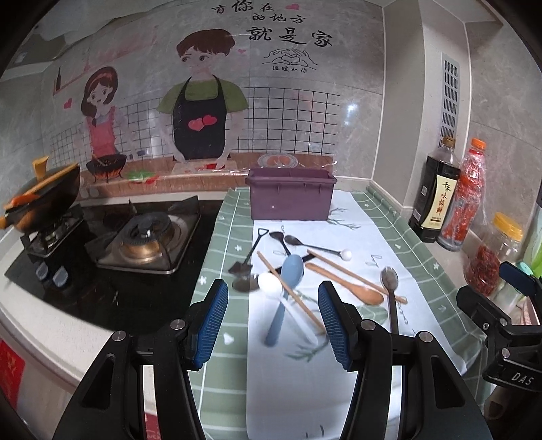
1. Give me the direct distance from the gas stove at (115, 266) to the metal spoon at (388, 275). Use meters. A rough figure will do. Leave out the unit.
0.50
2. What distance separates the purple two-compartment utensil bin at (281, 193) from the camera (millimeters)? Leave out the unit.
447
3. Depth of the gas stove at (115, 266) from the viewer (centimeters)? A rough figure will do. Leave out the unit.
31
